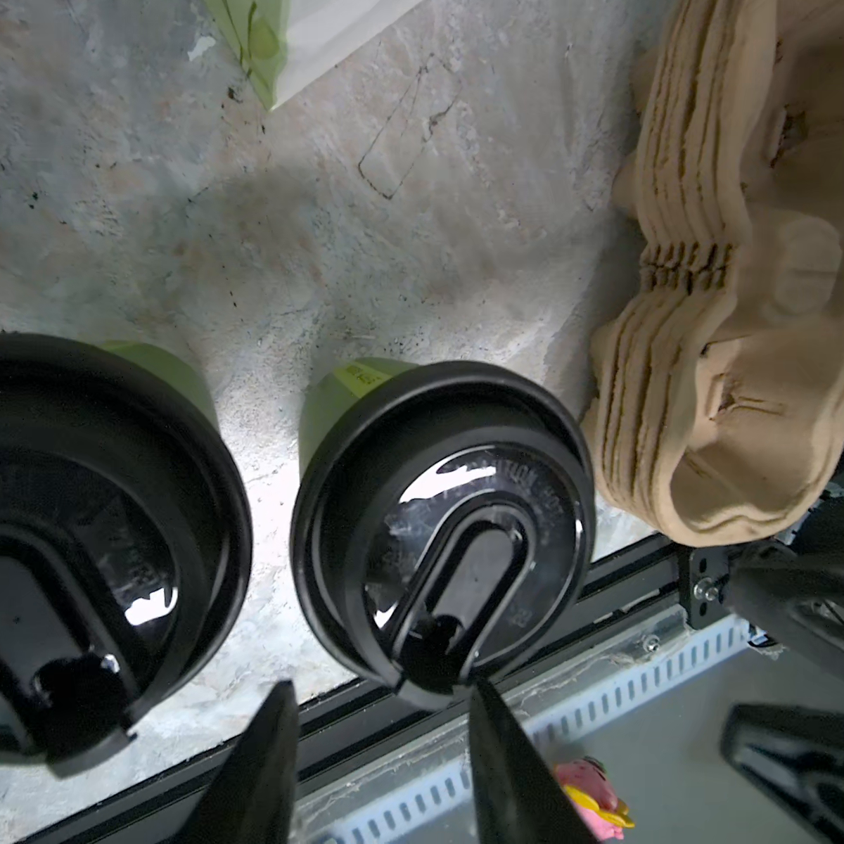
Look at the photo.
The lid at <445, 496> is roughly 7.9 cm across.
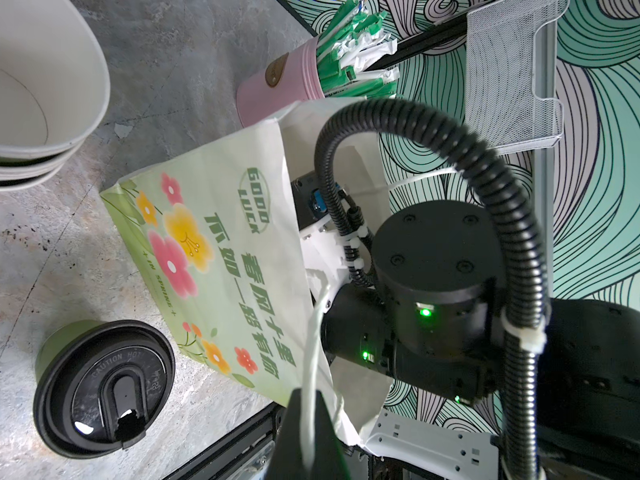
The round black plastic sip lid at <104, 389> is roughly 8.1 cm across.
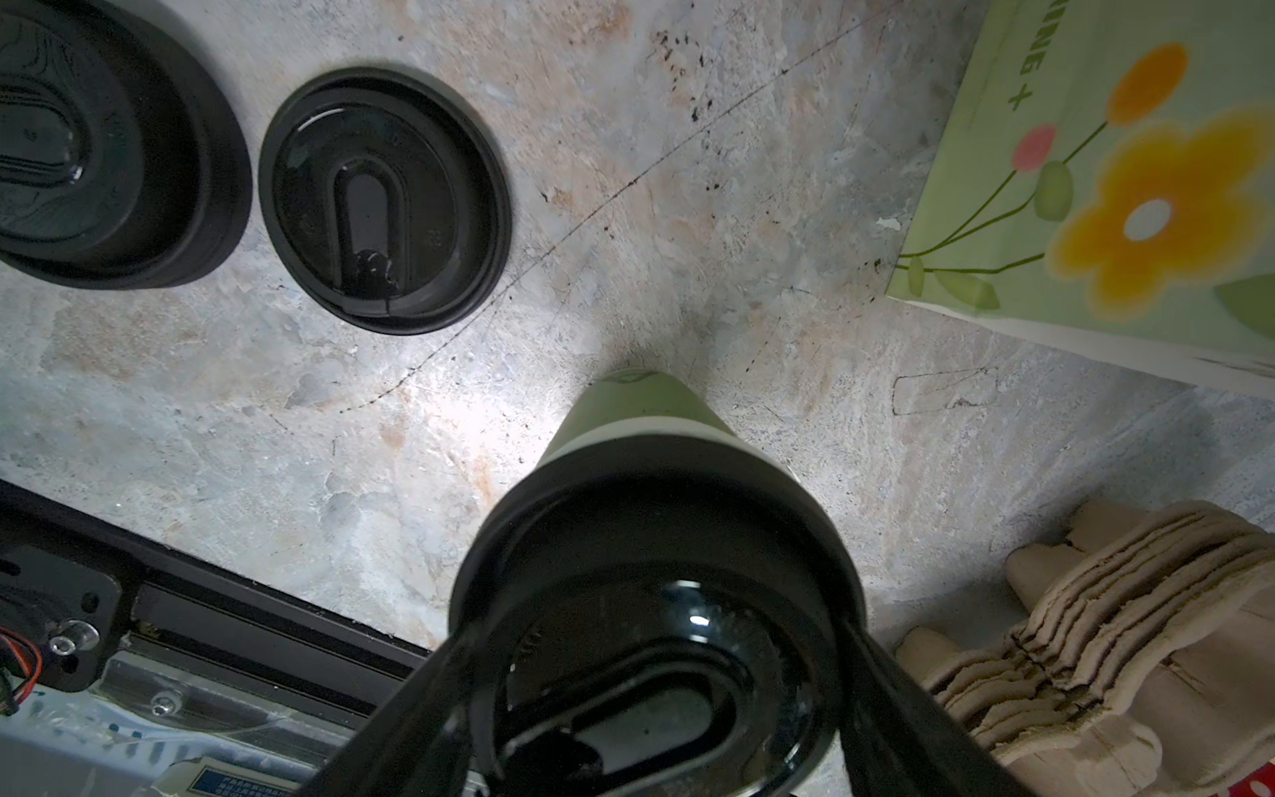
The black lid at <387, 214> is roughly 8.3 cm across.
